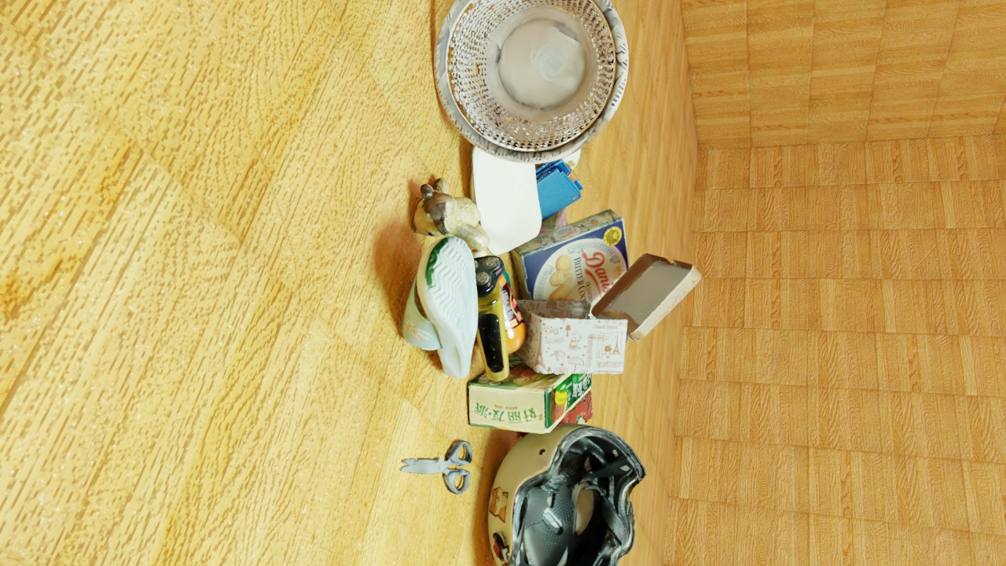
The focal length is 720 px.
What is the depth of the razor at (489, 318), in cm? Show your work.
Edges: (488, 255), (495, 381)
Actual size parallel to the image plane ≈ 16.0 cm
Size in pixels = √((495 - 488)² + (381 - 255)²) = 126 px
Depth = focal length × actual size / size in pixels = 720 × 16.0 / 126 = 91.4 cm
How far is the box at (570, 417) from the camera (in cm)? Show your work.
Edges: (518, 437), (592, 395)
Actual size parallel to the image plane ≈ 14.1 cm
Size in pixels = √((592 - 518)² + (437 - 395)²) = 85 px
Depth = focal length × actual size / size in pixels = 720 × 14.1 / 85 = 119.4 cm
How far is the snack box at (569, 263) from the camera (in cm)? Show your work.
Edges: (511, 257), (627, 257)
Actual size parallel to the image plane ≈ 18.7 cm
Size in pixels = 627 - 511 = 116 px
Depth = focal length × actual size / size in pixels = 720 × 18.7 / 116 = 116.1 cm
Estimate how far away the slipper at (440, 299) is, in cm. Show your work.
Edges: (467, 245), (444, 371)
Actual size parallel to the image plane ≈ 14.3 cm
Size in pixels = √((467 - 444)² + (371 - 245)²) = 128 px
Depth = focal length × actual size / size in pixels = 720 × 14.3 / 128 = 80.4 cm
